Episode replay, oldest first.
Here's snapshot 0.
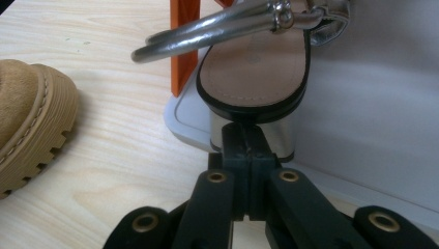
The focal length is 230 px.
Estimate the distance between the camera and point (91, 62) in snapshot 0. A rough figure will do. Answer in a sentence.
From where the picture was taken, point (91, 62) in snapshot 0 is about 0.24 m away.
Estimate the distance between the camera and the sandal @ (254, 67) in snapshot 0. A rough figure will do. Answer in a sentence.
The scene depth at the sandal @ (254, 67) in snapshot 0 is 0.10 m.
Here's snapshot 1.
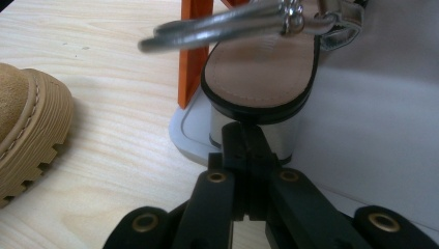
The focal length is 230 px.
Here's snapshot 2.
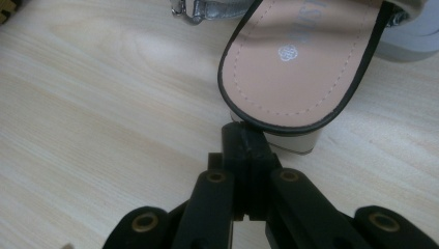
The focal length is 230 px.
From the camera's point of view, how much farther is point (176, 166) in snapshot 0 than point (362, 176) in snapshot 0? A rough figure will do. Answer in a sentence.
The camera's distance to point (176, 166) in snapshot 0 is greater than its distance to point (362, 176) in snapshot 0 by 0.04 m.
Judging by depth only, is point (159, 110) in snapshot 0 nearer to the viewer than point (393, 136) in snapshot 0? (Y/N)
N
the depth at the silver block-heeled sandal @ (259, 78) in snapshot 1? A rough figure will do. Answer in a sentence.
In camera coordinates, the silver block-heeled sandal @ (259, 78) in snapshot 1 has a depth of 0.09 m.
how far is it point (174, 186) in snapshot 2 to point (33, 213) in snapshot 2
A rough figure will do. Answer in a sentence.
Point (174, 186) in snapshot 2 and point (33, 213) in snapshot 2 sit about 0.12 m from each other.
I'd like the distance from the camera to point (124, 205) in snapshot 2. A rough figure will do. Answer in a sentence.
Point (124, 205) in snapshot 2 appears at a camera distance of 0.16 m.
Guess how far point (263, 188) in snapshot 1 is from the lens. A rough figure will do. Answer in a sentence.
Measured from the camera, point (263, 188) in snapshot 1 is 0.08 m away.
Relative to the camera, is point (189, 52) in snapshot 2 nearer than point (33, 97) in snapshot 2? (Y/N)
Y
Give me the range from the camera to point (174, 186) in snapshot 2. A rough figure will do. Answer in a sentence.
Relative to the camera, point (174, 186) in snapshot 2 sits at a depth of 0.16 m.
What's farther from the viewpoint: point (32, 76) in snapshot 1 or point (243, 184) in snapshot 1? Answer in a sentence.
Out of point (32, 76) in snapshot 1 and point (243, 184) in snapshot 1, the one further from the camera is point (32, 76) in snapshot 1.
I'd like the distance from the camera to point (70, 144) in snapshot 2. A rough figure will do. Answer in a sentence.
The z-distance from the camera to point (70, 144) in snapshot 2 is 0.18 m.
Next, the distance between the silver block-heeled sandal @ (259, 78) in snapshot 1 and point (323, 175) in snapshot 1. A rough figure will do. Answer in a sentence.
The vector from the silver block-heeled sandal @ (259, 78) in snapshot 1 to point (323, 175) in snapshot 1 has a length of 0.07 m.
